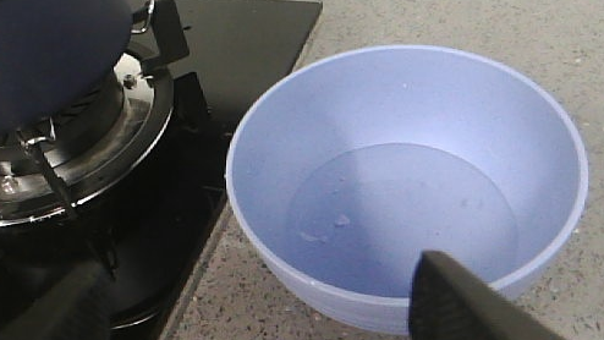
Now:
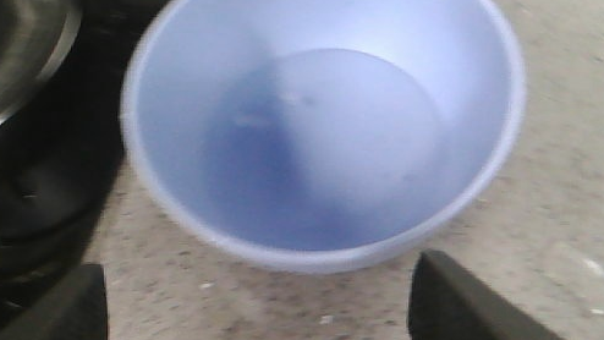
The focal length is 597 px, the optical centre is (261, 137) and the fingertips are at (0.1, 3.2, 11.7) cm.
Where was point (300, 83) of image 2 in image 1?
[374, 172]
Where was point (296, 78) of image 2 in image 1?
[371, 167]
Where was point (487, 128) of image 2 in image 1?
[555, 213]
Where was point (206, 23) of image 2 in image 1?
[292, 111]
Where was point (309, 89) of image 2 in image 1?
[383, 178]
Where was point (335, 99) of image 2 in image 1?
[408, 188]
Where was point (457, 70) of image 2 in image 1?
[525, 161]
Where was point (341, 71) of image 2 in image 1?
[413, 163]
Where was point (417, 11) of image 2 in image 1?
[485, 109]
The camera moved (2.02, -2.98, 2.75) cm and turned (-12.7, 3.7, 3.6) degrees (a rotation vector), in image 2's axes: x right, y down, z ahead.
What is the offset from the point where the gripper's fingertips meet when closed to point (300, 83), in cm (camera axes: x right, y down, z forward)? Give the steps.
In image 1: (374, 172)
Lens distortion: small
Corrected for the turn = (374, 172) rotated by (12.7, -3.7, -3.6) degrees = (333, 33)
Shift in y = 33 - 83 = -50 px
Pixels from centre = 33 - 137 = -104 px
Depth = (focal length × move down - pixels from centre × move ahead) / shift = (597 × (-2.98) - (-104) × 2.75) / (-50) = (-1779.06 - (-286)) / (-50) = -1493.06 / (-50) = 29.9 cm
Right of the camera = (x - centre x) × depth / focal length = (300 - 261) × 29.9 / 597 = 2.0 cm
Down from the camera = (y - centre y) × depth / focal length = (83 - 137) × 29.9 / 597 = -2.7 cm
From the fingertips = (right, down, depth) - fingertips = (2.0, -2.7, 29.9) - (0.1, 3.2, 11.7) = (1.9, -5.9, 18.2) cm
Would closing now pinch that exact spot? no
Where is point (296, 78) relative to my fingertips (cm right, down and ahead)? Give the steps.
In image 1: (371, 167)
Lens distortion: small
Corrected for the turn = (371, 167) rotated by (12.7, -3.7, -3.6) degrees = (330, 28)
Shift in y = 28 - 78 = -50 px
Pixels from centre = 28 - 137 = -109 px
Depth = (focal length × move down - pixels from centre × move ahead) / shift = (597 × (-2.98) - (-109) × 2.75) / (-50) = (-1779.06 - (-299.75)) / (-50) = -1479.31 / (-50) = 29.6 cm
Right of the camera = (x - centre x) × depth / focal length = (296 - 261) × 29.6 / 597 = 1.7 cm
Down from the camera = (y - centre y) × depth / focal length = (78 - 137) × 29.6 / 597 = -2.9 cm
From the fingertips = (right, down, depth) - fingertips = (1.7, -2.9, 29.6) - (0.1, 3.2, 11.7) = (1.6, -6.1, 17.9) cm
Would closing now pinch that exact spot? no
